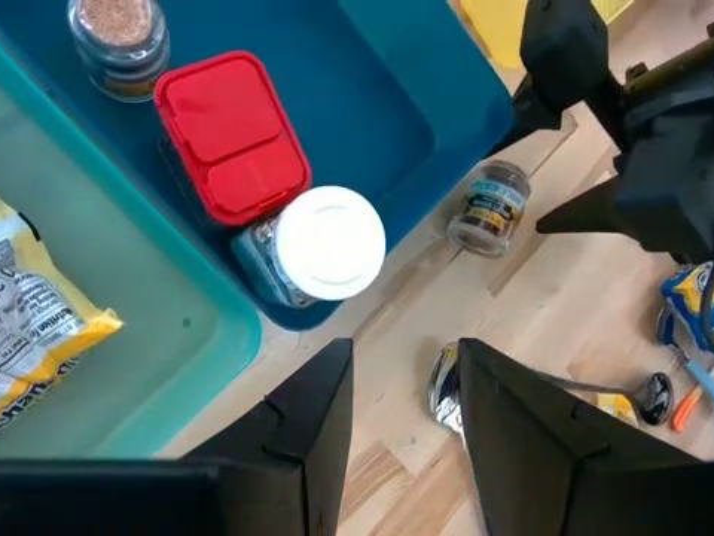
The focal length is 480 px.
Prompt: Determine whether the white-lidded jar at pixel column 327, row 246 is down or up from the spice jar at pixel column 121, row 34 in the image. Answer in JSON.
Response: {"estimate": "down"}

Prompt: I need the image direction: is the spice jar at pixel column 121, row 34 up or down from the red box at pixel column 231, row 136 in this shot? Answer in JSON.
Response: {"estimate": "up"}

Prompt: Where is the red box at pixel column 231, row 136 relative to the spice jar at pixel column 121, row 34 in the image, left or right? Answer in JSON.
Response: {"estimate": "right"}

